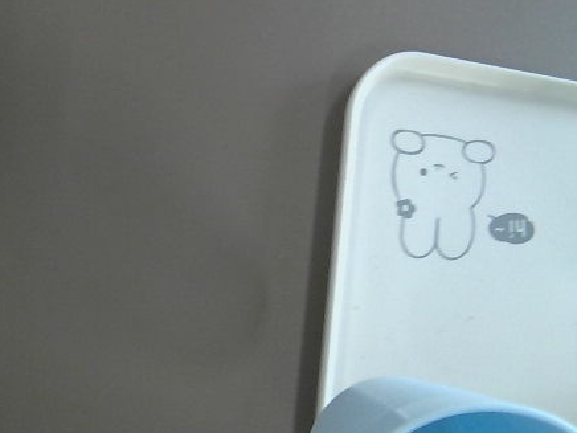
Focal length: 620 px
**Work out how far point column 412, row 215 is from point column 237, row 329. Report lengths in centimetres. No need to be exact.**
10 cm.

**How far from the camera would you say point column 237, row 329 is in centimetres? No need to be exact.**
28 cm.

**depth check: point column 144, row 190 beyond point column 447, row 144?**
No.

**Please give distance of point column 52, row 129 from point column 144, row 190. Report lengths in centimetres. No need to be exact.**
5 cm.

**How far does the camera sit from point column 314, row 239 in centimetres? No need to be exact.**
30 cm.

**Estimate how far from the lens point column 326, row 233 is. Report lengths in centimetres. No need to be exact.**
30 cm.

